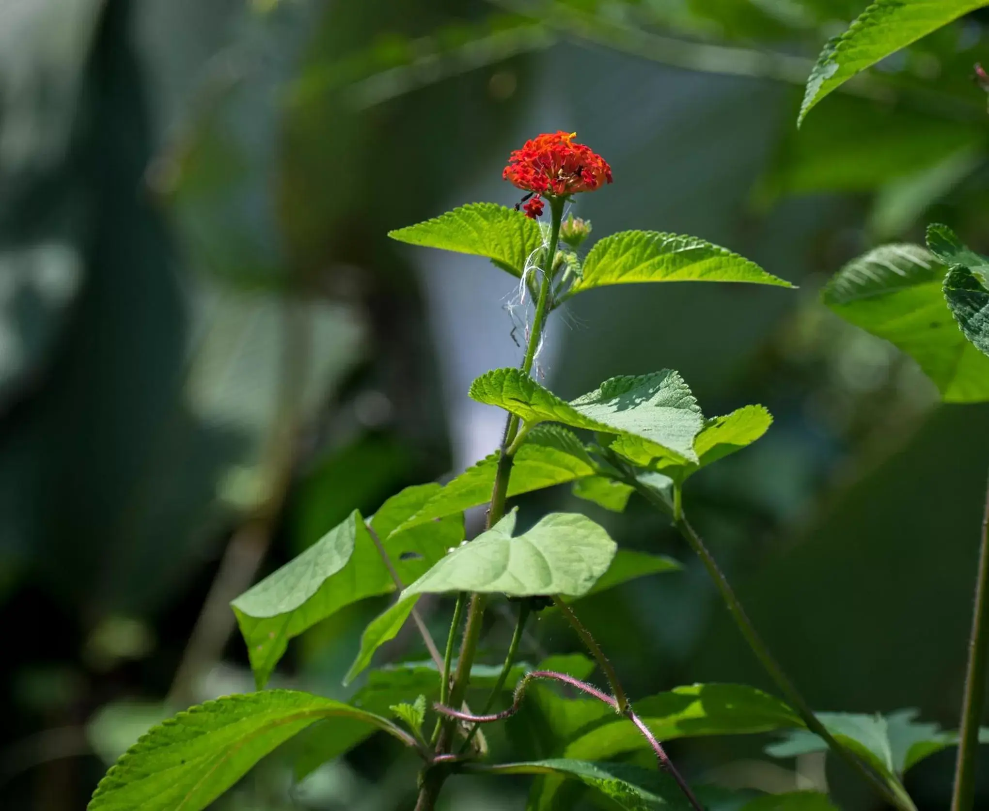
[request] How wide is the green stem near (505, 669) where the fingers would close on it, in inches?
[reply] 0.1 inches
